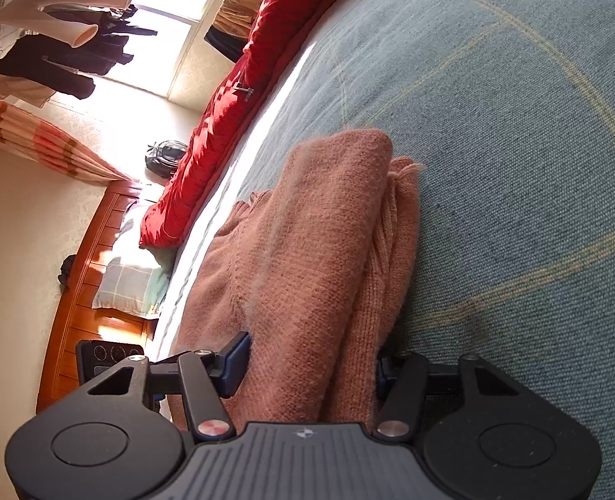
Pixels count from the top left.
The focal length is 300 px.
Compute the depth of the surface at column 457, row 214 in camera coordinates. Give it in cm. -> The camera is 12.3 cm from the surface at column 457, row 214.
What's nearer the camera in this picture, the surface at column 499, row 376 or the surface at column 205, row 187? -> The surface at column 499, row 376 is nearer the lens.
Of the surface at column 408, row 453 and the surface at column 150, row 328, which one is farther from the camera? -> That's the surface at column 150, row 328.
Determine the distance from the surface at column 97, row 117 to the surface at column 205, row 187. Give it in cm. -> It comes to 177.0 cm.
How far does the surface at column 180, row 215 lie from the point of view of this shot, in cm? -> Estimated at 116.0 cm.
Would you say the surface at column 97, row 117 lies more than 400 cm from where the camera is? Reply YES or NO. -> NO
